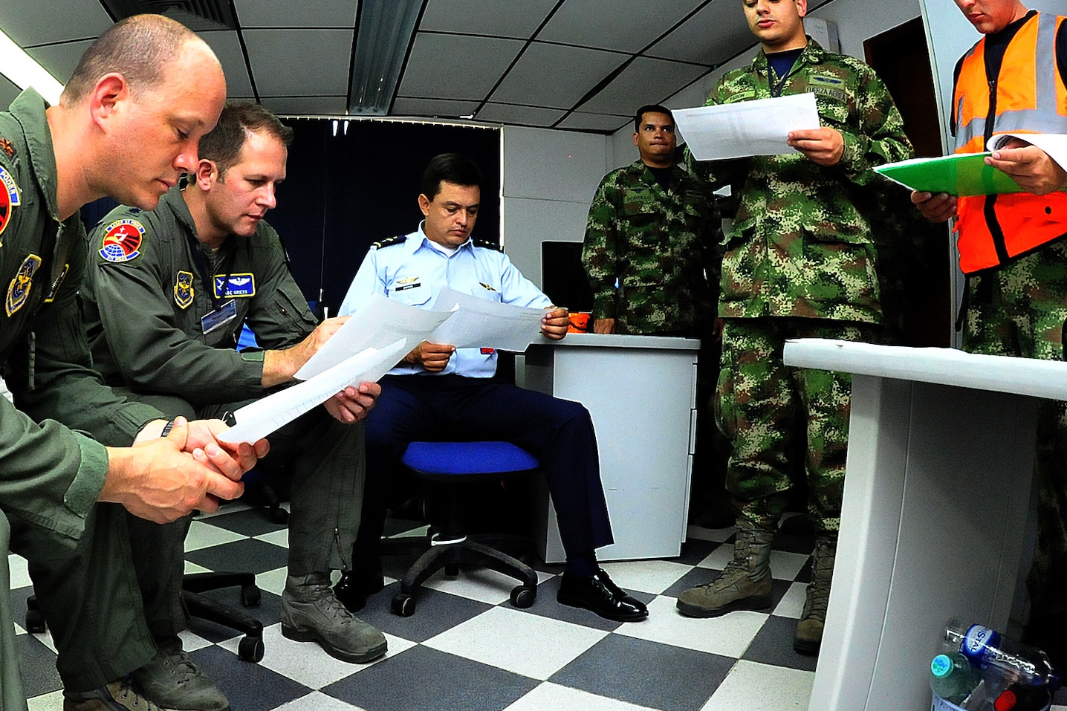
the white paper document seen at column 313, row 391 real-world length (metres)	0.29
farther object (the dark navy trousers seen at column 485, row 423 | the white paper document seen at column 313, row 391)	dark navy trousers
